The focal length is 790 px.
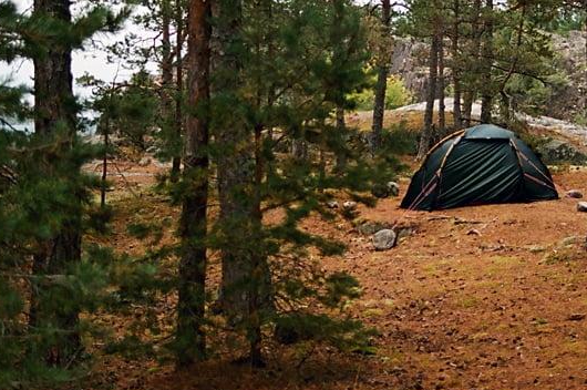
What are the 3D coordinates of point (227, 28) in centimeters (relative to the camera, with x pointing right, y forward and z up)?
(-56, 675, 143)

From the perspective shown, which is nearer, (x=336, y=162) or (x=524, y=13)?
(x=336, y=162)

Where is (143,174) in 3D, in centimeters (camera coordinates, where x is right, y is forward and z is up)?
(-469, 2540, 68)

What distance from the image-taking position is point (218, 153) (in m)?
5.76

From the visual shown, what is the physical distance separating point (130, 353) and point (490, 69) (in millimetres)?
18471

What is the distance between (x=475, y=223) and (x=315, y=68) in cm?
969

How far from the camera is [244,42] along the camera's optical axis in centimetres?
569

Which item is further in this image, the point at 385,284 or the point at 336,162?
the point at 385,284

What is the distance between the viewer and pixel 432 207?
16427 mm

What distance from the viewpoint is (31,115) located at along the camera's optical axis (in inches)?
149

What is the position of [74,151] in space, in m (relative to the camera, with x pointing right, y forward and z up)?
(-0.99, 3.67, 0.20)

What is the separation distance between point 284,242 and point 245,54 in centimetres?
138

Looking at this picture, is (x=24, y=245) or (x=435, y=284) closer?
(x=24, y=245)

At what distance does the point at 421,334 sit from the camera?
793 cm

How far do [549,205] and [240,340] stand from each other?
1076 cm

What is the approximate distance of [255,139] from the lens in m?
5.95

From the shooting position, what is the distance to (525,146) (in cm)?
1729

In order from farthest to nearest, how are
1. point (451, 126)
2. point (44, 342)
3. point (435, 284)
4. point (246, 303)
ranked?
1. point (451, 126)
2. point (435, 284)
3. point (246, 303)
4. point (44, 342)

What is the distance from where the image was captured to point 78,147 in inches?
146

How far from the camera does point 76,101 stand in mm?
4936

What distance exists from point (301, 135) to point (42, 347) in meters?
2.79

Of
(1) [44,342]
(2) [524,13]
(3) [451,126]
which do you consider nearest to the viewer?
(1) [44,342]

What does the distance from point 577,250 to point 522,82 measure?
13.8 meters
